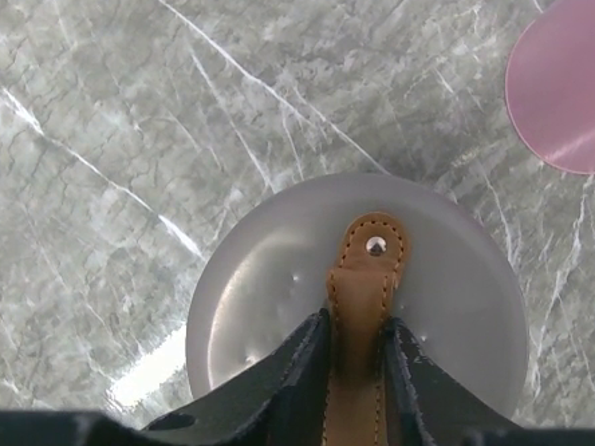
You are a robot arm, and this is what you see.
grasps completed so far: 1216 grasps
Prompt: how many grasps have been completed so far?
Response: 1216 grasps have been completed so far.

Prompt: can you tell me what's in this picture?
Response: a black gripper is at a brown stitched strap on top of a round grey object, with part of something pink nearby on a grey marbled surface.

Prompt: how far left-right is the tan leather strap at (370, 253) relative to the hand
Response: Right by 0.4 cm.

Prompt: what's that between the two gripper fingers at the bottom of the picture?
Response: it's a brown leather-looking strap with dark stitching along its edges.

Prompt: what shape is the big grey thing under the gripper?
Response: it's round, like a disc.

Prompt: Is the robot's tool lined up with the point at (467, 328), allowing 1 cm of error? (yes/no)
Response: No.

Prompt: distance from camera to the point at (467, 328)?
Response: About 15.8 cm.

